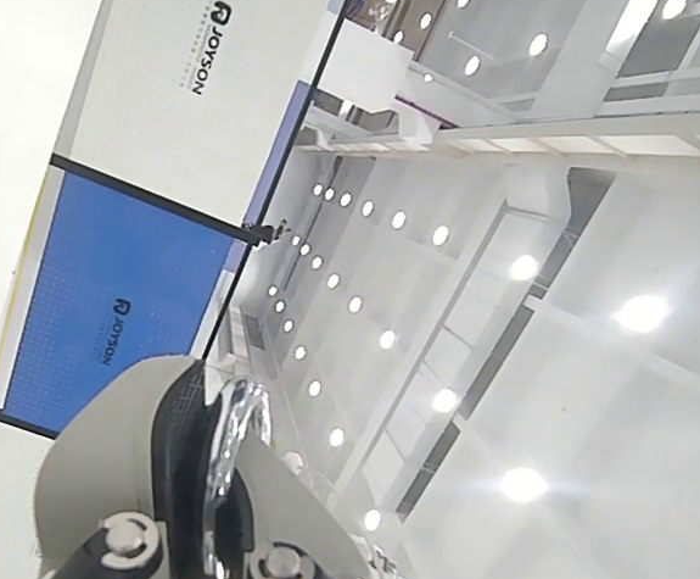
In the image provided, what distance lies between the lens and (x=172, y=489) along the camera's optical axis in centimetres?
10.2

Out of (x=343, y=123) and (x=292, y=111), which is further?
(x=343, y=123)

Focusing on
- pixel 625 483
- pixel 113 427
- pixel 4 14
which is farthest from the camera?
pixel 625 483

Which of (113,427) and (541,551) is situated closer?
(113,427)

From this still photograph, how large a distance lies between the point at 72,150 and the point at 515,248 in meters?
4.955

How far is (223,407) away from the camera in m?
0.119

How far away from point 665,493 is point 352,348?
3801 mm

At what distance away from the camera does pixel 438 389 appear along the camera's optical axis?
6717 millimetres

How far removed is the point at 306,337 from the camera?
7814 mm

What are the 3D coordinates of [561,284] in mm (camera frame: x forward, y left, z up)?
(6280, -2014, 8)

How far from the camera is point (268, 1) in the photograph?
9.417 ft

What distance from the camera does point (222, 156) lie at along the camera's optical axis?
9.686ft

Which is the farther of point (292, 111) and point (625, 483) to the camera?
point (625, 483)

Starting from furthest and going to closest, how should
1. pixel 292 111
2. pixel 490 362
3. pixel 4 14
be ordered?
1. pixel 490 362
2. pixel 292 111
3. pixel 4 14

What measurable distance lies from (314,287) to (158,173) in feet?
16.774

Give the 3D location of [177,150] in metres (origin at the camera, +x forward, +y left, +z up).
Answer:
(2.903, 0.832, 0.677)

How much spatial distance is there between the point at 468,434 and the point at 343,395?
1.722 m

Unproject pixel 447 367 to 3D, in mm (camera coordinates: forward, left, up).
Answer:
(6748, -1066, -866)

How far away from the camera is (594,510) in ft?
16.681

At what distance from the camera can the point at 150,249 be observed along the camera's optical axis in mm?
3074

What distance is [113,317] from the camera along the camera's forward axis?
3132mm

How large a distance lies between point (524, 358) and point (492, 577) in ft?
7.099

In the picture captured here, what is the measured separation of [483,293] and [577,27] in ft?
8.307
